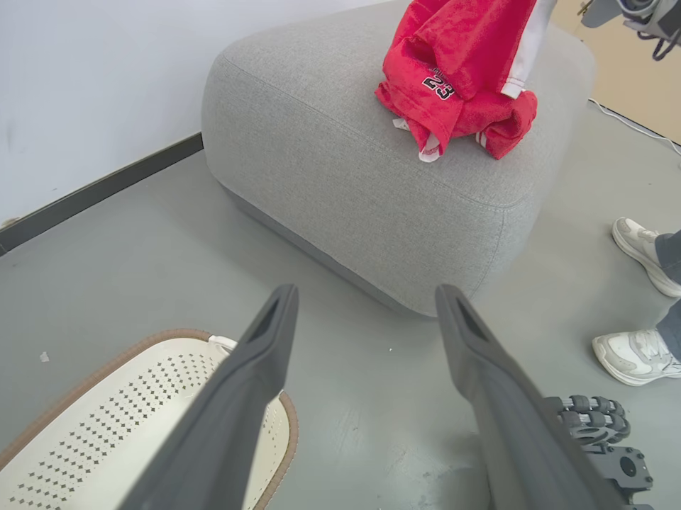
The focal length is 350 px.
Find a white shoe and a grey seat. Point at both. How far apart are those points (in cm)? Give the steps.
White shoe: pixel (635, 356), depth ≈ 71.3 cm
Grey seat: pixel (411, 224), depth ≈ 47.4 cm
Offset across the image ≈ 56.0 cm
Depth offset = 71.3 − 47.4 = 23.9 cm
Distance = √(offset across the image² + depth offset²) = √(56.0² + 23.9²) = 60.9 cm
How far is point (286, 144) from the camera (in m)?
0.513
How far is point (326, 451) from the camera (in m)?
0.506
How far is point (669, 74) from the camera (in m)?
1.512
